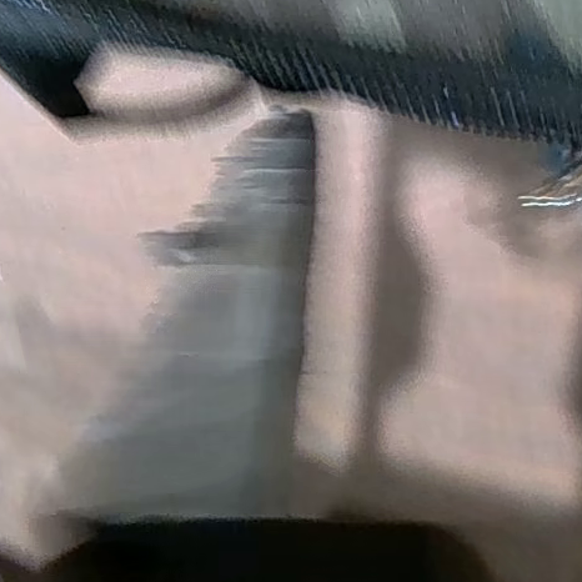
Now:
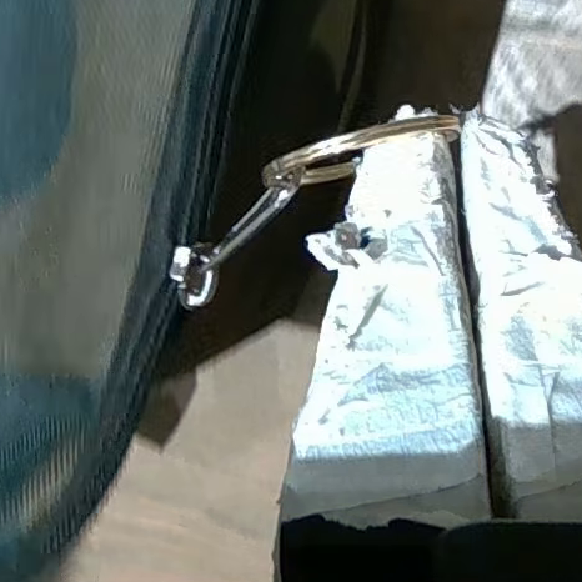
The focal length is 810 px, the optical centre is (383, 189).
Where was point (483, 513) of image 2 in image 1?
on the gripper
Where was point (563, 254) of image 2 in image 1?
on the gripper
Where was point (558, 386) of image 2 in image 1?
moved
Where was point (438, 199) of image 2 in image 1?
moved
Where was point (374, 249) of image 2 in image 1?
on the gripper
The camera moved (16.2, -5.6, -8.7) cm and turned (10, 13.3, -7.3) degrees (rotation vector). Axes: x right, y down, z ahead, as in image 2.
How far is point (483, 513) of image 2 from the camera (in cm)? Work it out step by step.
In image 1: it moves with the camera, so can't triangulate
Depth ~ 6.6 cm
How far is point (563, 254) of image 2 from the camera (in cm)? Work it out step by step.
In image 1: it moves with the camera, so can't triangulate
Depth ~ 8.8 cm
